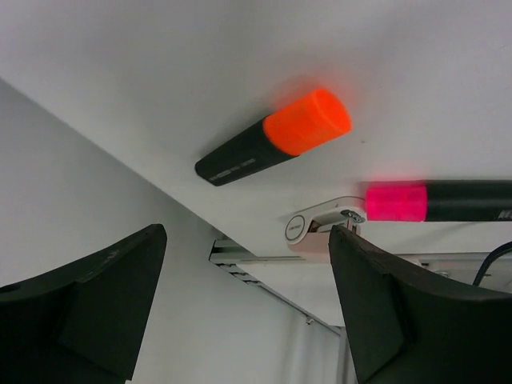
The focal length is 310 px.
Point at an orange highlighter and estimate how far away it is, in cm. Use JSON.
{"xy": [315, 119], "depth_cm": 13.3}
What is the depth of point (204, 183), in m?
0.23
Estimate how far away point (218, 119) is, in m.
0.17
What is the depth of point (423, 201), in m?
0.17
